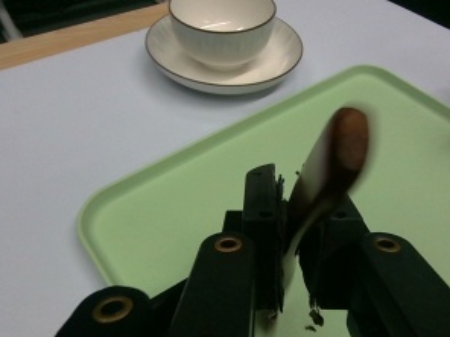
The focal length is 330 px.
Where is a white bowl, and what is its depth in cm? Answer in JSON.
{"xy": [227, 22], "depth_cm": 39.9}
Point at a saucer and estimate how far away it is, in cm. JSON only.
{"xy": [266, 70], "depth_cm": 38.7}
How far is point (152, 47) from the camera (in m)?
0.37
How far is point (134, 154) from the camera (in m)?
0.31
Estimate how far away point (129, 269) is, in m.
0.23
